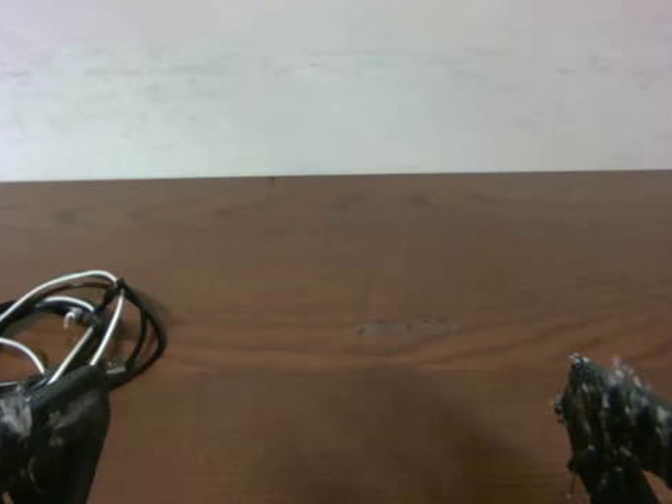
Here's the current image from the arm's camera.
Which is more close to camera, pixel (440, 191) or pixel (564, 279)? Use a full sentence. Of pixel (440, 191) and pixel (564, 279), nearest the camera position is pixel (564, 279).
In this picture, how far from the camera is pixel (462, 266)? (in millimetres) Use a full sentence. The estimated depth of pixel (462, 266) from the camera is 432 millimetres.
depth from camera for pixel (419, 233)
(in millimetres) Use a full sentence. The range from the camera to pixel (419, 233) is 486 millimetres.
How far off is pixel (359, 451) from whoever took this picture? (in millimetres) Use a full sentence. The range from the camera to pixel (359, 451) is 270 millimetres.
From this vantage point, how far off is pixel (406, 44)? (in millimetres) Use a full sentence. Pixel (406, 44) lies at roughly 532 millimetres from the camera.
